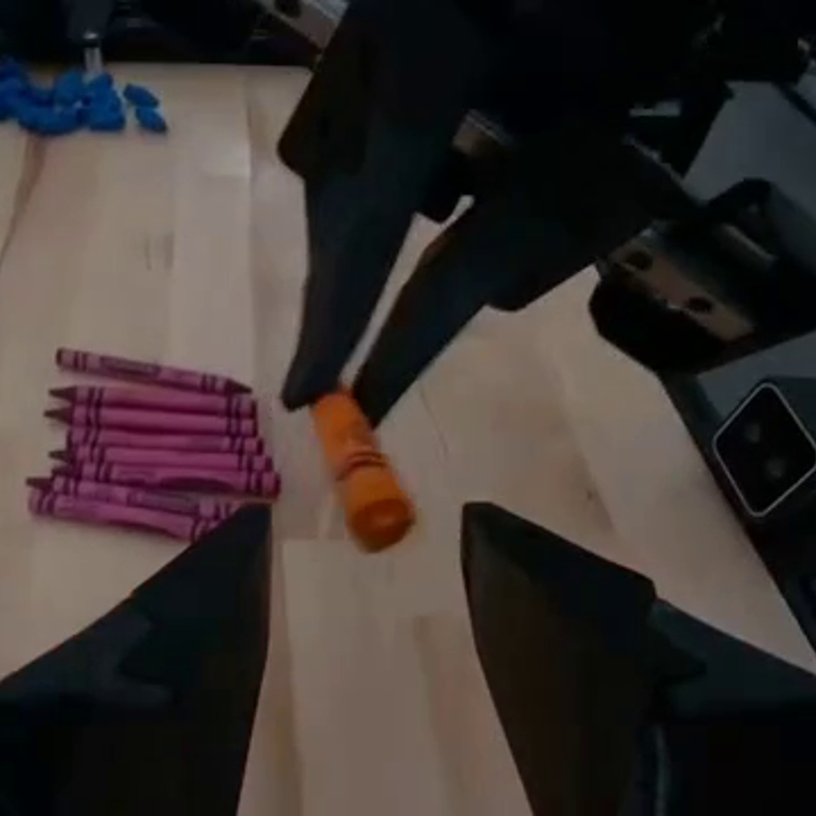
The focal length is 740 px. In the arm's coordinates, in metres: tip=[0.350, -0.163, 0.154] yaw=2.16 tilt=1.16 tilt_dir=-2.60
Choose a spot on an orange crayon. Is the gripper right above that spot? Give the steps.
Orange crayon: at (361, 468)
Where the gripper would land: (380, 542)
Error right in the image: about -0.004 m
Error up in the image: about 0.001 m
Image right, in the arm's axes = (cos(yaw), sin(yaw)) = (cos(2.16), sin(2.16)) = (-0.556, 0.831)
Image up, in the arm's axes = (-sin(yaw), cos(yaw)) = (-0.831, -0.556)
Move = error right * image right + error up * image up = -0.004 * (-0.556, 0.831) + 0.001 * (-0.831, -0.556) = (0.001, -0.004) m
Goal = tip + move = (0.350, -0.163) + (0.001, -0.004) = (0.351, -0.167) m
Length of the move = sqrt(0.001^2 + (-0.004)^2) = 0.004 m
Lined up (within 0.02 m)? 0.004 < 0.02, so yes
